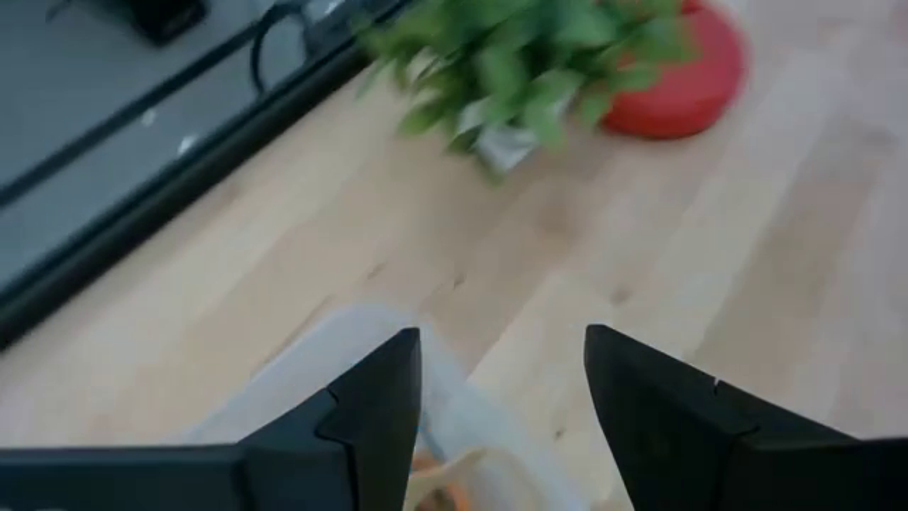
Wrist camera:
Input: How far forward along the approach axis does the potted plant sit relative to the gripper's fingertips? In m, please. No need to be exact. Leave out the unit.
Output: 0.13
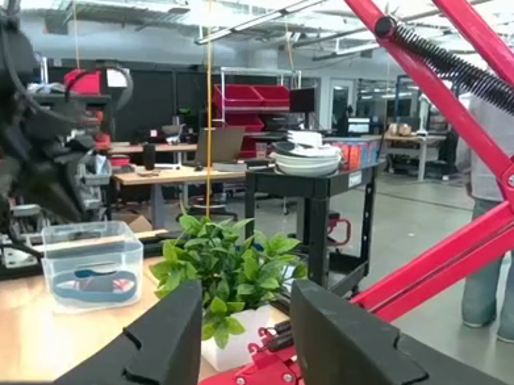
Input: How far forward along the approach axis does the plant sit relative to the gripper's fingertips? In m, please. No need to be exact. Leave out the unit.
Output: 0.26
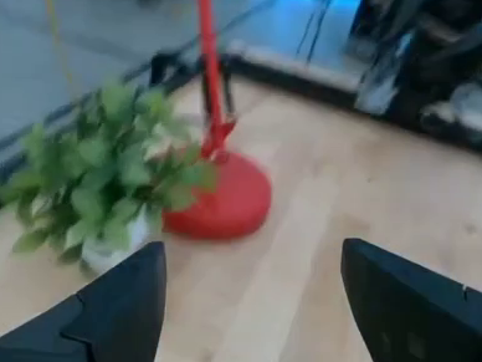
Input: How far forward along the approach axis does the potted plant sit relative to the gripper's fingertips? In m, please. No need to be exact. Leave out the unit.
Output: 0.17
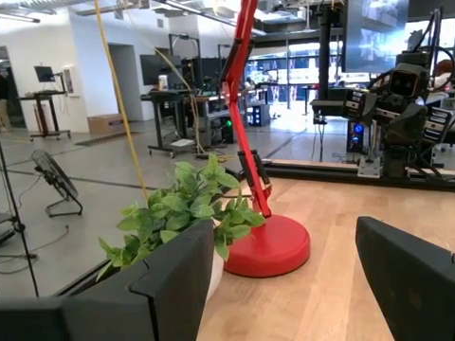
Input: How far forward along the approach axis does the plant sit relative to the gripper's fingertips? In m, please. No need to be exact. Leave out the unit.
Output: 0.17
